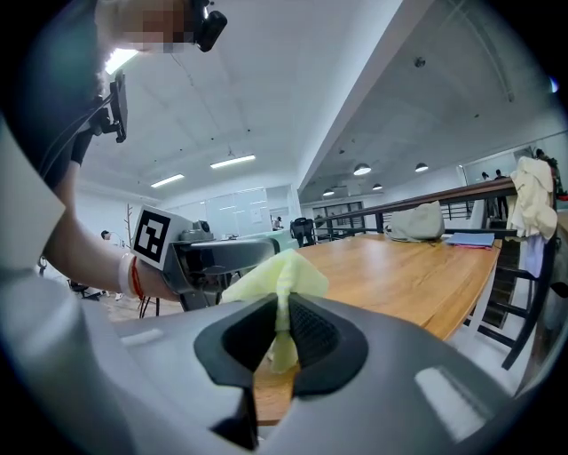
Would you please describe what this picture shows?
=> A gripper with black jaws holds a pale yellow-green cloth near a wooden table in a bright indoor room, with a person and a second device bearing a black-and-white marker on the left.
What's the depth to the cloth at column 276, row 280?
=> 0.11 m
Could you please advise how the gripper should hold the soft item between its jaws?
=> Gently, without pulling too hard.
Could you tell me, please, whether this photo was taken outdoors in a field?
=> No, it was taken indoors.
